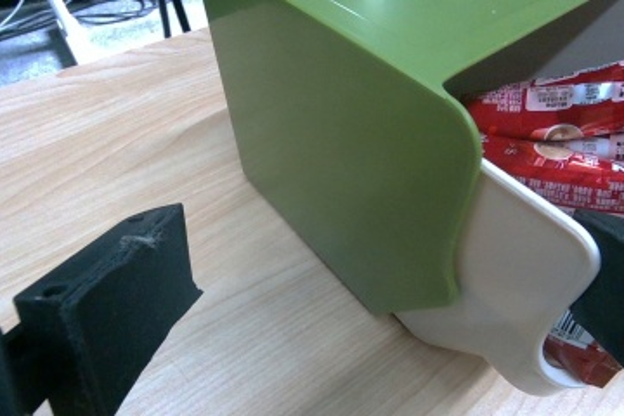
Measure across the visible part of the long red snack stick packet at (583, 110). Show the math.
Physical size: about 1.8 cm
Edges: (583, 84), (584, 136)
Size in pixels = sqrt((584 - 583)^2 + (136 - 84)^2) = 52 px
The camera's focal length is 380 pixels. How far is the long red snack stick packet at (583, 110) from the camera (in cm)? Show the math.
Depth = focal length * physical size / size in pixels = 380 * 1.8 / 52 = 13.2 cm
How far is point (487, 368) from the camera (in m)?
0.171
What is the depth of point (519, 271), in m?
0.086
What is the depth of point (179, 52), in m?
0.318
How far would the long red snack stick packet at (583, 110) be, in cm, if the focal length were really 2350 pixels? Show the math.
Depth = focal length * physical size / size in pixels = 2350 * 1.8 / 52 = 81.3 cm
